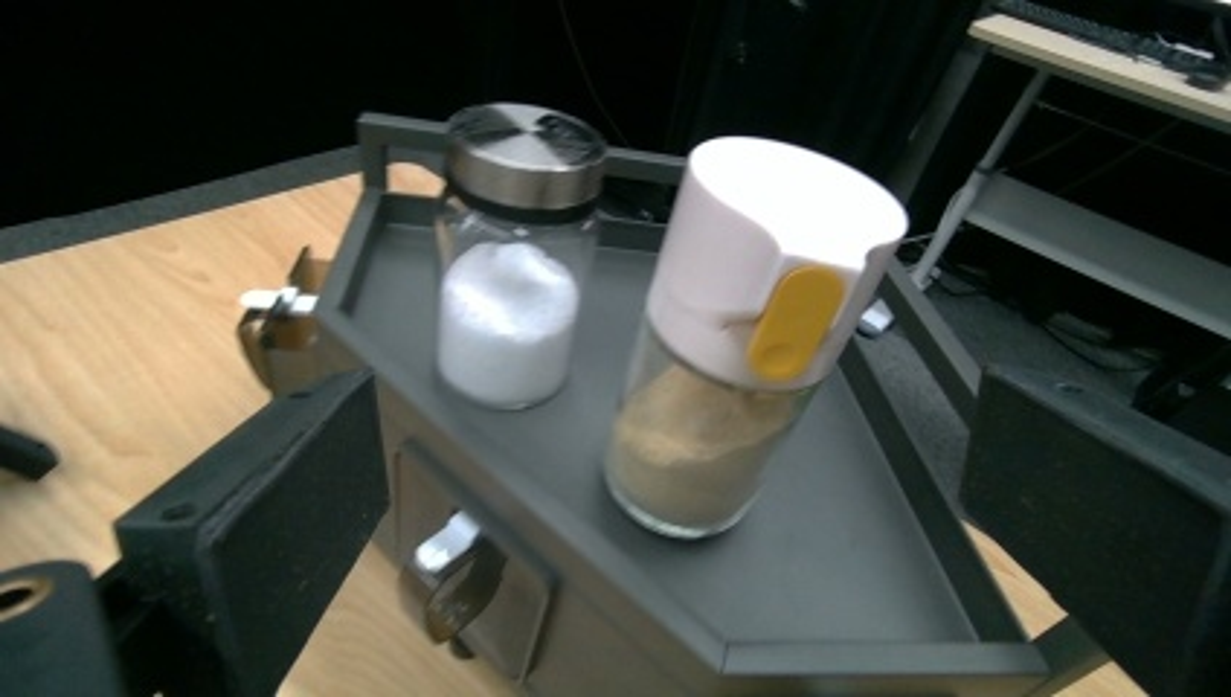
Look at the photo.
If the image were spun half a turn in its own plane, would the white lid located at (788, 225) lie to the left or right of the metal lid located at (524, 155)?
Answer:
left
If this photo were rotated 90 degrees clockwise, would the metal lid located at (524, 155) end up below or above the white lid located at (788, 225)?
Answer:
above
